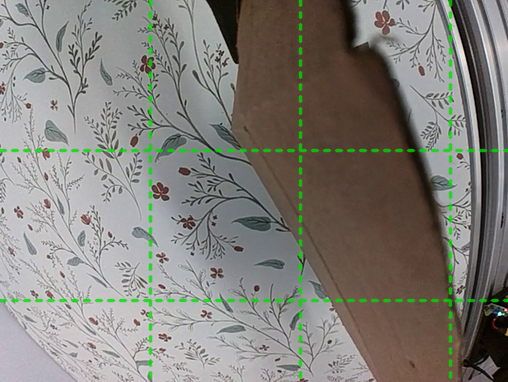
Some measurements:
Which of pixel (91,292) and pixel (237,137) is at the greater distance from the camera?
pixel (91,292)
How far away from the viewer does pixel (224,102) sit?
about 19.2 cm
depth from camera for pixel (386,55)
about 17.2 cm
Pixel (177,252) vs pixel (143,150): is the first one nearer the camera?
no
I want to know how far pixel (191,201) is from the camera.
about 22.2 cm
